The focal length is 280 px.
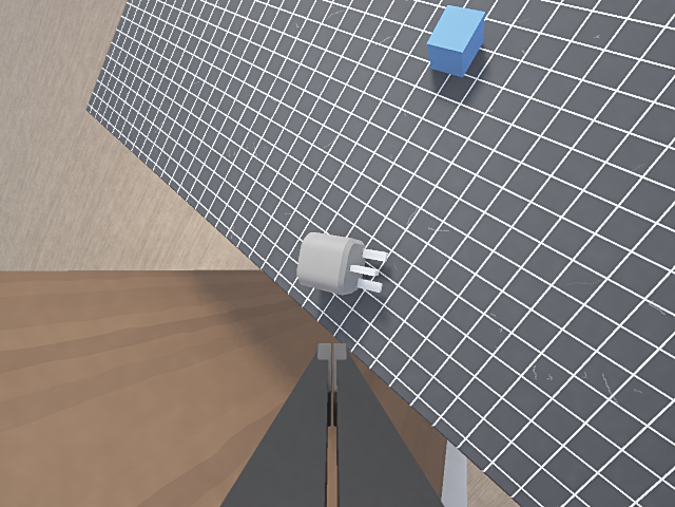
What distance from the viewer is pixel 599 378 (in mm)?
153

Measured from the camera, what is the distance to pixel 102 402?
0.360 metres

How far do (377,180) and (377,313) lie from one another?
0.100 meters

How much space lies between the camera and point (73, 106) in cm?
175.5

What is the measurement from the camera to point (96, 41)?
66.00 inches

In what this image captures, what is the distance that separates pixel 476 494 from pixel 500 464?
0.809 m

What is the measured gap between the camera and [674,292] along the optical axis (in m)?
0.143

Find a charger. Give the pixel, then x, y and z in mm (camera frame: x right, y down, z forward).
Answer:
(336, 264), at (0, 7, 177)

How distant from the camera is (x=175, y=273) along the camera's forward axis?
69.7 cm

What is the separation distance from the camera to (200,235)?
1220mm

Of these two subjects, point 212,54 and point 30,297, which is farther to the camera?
point 30,297

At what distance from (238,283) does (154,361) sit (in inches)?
15.20

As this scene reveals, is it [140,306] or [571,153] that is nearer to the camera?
[571,153]

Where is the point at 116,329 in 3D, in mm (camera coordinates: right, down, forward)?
(-371, 126, 466)

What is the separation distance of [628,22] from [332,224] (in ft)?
0.687

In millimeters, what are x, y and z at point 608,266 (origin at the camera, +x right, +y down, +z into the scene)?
(150, 7, 154)

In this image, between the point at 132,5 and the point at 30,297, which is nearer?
the point at 132,5

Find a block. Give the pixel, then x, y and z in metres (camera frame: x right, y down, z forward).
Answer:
(456, 40), at (0.073, -0.130, 0.170)

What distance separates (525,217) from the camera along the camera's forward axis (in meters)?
0.171
